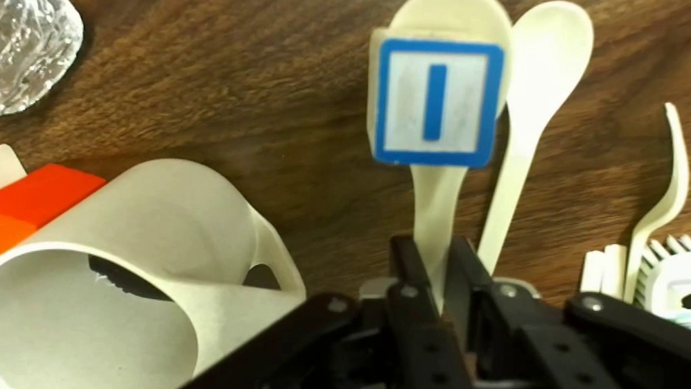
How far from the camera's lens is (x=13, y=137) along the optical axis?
25.5cm

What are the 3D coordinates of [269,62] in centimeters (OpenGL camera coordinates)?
(-3.5, 6.1, -23.5)

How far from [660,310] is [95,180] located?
0.921ft

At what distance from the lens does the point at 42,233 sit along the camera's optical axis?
16.7cm

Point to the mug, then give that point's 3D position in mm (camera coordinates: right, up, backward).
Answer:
(175, 220), at (-65, -10, -193)

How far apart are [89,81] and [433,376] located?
0.223m

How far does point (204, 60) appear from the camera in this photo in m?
0.236

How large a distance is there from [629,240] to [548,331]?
18.5cm

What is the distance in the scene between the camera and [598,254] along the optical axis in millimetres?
260

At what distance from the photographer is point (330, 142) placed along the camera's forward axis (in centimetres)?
24.7

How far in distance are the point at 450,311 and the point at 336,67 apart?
0.126m

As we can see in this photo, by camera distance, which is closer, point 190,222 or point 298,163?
point 190,222

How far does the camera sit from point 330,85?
9.35 inches

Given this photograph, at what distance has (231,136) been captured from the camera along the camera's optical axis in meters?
0.249

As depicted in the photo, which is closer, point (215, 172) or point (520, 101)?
point (520, 101)

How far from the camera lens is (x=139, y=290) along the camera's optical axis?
0.747 feet

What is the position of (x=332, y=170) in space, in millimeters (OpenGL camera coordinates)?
(-7, 12, -253)

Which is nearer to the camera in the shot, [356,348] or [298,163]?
[356,348]
